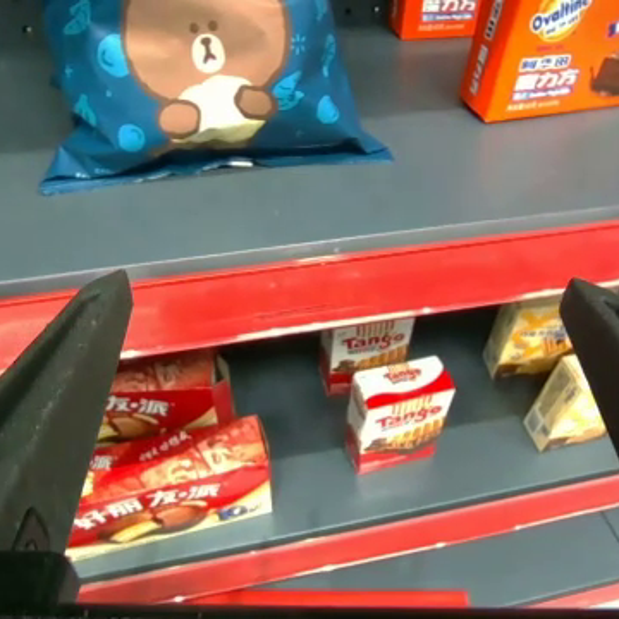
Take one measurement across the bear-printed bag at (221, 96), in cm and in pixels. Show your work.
Physical size ≈ 16.7 cm
Endpoints: (67, 96), (351, 96)
Apparent size = 351 - 67 = 284 px
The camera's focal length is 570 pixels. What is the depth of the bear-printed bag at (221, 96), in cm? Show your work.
Depth = focal length * physical size / apparent size = 570 * 16.7 / 284 = 33.5 cm
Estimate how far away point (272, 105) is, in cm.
32.4
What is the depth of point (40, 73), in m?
0.442
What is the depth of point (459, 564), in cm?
72.3
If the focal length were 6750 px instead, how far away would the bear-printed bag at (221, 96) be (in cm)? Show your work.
Depth = focal length * physical size / apparent size = 6750 * 16.7 / 284 = 396.9 cm
